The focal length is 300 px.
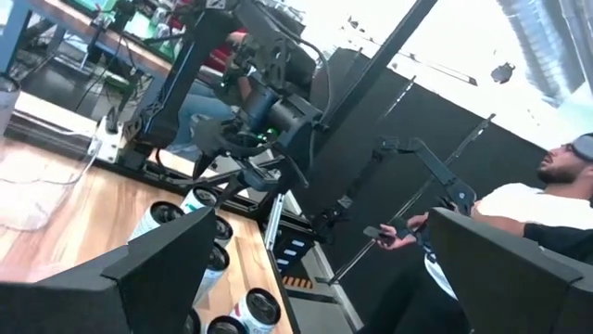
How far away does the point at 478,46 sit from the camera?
3.396 metres

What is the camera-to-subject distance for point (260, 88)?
447mm

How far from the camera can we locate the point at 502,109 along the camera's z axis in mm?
3429

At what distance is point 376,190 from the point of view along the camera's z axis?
2547 mm

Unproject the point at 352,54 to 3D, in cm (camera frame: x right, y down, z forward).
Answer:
(60.1, -127.6, 332.2)

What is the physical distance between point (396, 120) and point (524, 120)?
1750 millimetres

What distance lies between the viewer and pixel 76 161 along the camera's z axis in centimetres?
60.5

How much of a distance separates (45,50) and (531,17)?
388.7 centimetres

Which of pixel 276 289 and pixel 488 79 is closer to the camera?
pixel 276 289

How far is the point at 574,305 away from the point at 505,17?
359.9 cm

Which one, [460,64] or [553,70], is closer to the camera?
[553,70]

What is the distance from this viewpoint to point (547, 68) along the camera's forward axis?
2978 mm

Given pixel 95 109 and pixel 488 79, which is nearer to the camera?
pixel 95 109

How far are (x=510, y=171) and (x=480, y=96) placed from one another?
1968 mm

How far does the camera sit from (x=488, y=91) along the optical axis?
3546mm

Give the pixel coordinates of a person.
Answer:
[547, 204]

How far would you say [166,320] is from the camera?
2.93 inches

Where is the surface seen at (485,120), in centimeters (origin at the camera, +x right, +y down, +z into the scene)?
(134.3, -35.2, 213.1)
